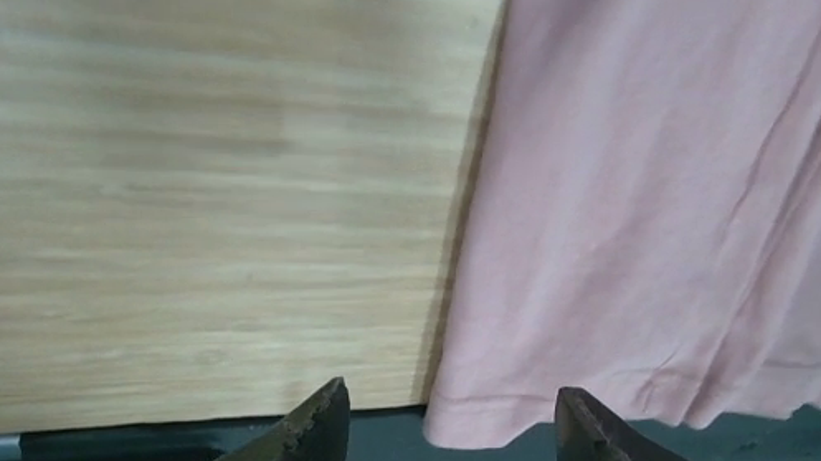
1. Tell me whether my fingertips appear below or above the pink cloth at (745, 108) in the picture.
In the picture, the fingertips are below the pink cloth at (745, 108).
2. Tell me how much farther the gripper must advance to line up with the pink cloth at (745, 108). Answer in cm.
Roughly 12.8 centimeters ahead of the tips.
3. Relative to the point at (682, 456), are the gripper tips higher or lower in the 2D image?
The gripper tips are higher in the 2D image.
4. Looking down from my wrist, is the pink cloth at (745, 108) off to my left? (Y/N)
N
